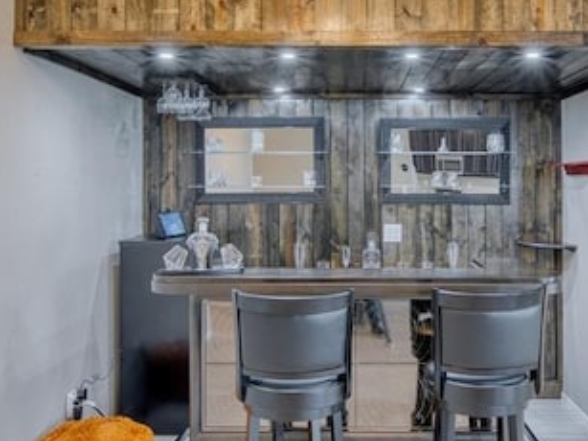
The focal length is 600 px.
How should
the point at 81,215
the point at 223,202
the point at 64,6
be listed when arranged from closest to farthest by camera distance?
1. the point at 64,6
2. the point at 81,215
3. the point at 223,202

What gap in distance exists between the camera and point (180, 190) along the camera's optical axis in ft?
14.7

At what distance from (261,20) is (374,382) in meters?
1.83

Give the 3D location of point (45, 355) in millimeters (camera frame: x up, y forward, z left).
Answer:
(-650, 3089, 1190)

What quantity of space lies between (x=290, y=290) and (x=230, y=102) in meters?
2.03

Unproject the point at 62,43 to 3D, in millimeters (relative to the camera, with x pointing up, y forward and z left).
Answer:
(795, 2796, 1022)

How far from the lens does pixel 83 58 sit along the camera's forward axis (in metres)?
3.14

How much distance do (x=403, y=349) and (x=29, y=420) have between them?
1773mm

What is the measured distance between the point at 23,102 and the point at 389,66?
1.81 meters

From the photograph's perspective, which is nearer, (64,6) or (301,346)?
(301,346)

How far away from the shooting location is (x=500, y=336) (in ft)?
7.61

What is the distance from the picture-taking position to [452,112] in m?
4.29

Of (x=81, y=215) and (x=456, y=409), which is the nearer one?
(x=456, y=409)

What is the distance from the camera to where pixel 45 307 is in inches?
122

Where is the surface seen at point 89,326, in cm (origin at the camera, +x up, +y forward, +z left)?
(-60, 360, 115)

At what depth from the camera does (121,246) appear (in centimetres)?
388

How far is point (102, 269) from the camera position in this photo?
3782 mm

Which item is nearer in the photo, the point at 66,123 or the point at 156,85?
the point at 66,123

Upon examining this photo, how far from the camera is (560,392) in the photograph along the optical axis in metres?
4.27

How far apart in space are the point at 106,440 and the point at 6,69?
1707 millimetres

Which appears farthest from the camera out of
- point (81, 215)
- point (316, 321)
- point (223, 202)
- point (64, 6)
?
point (223, 202)

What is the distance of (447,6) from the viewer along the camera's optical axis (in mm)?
2633

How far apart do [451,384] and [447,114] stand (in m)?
2.43
